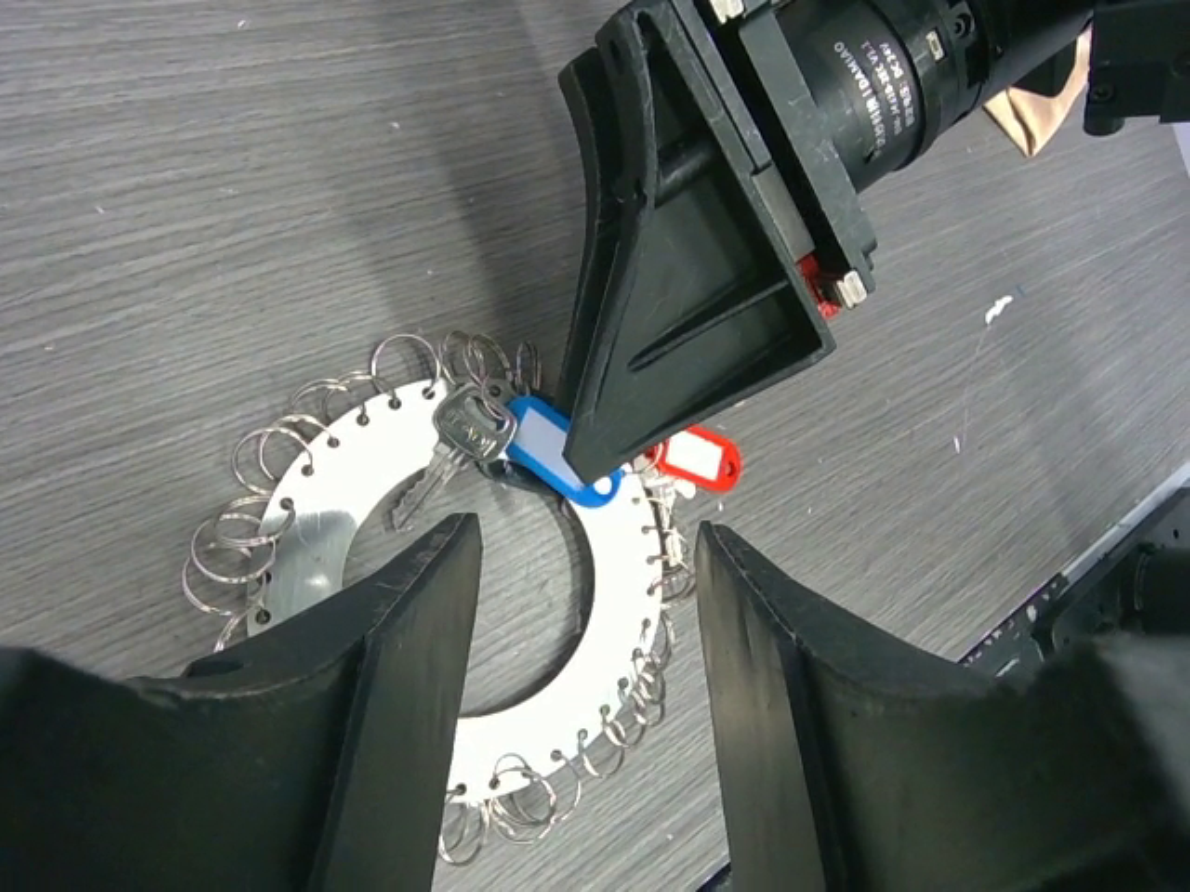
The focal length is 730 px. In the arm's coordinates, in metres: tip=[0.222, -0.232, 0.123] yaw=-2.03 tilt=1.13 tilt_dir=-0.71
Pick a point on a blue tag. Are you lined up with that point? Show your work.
Blue tag: pixel (558, 452)
Spot straight below the gripper: (433, 550)
Offset right in the image ≈ 0.029 m
Offset up in the image ≈ 0.030 m
Image right, in the arm's axes = (cos(yaw), sin(yaw)) = (cos(-2.03), sin(-2.03)) = (-0.443, -0.896)
Image up, in the arm's axes = (-sin(yaw), cos(yaw)) = (0.896, -0.443)
Move = offset right * image right + offset up * image up = 0.029 * (-0.443, -0.896) + 0.030 * (0.896, -0.443) = (0.014, -0.039) m
New position = tip + move = (0.222, -0.232) + (0.014, -0.039) = (0.236, -0.271) m
Distance to move = sqrt(0.014^2 + (-0.039)^2) = 0.041 m
Lined up (within 0.02 m)? 0.041 >= 0.02, so no
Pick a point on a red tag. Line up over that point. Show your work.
Red tag: pixel (692, 459)
Spot straight below the gripper: (433, 550)
Offset right in the image ≈ 0.100 m
Offset up in the image ≈ 0.038 m
Image right, in the arm's axes = (cos(yaw), sin(yaw)) = (cos(-2.03), sin(-2.03)) = (-0.443, -0.896)
Image up, in the arm's axes = (-sin(yaw), cos(yaw)) = (0.896, -0.443)
Move = offset right * image right + offset up * image up = 0.100 * (-0.443, -0.896) + 0.038 * (0.896, -0.443) = (-0.010, -0.106) m
New position = tip + move = (0.222, -0.232) + (-0.010, -0.106) = (0.212, -0.338) m
Distance to move = sqrt((-0.010)^2 + (-0.106)^2) = 0.106 m
Lined up to begin with (within 0.02 m)? 0.106 >= 0.02, so no
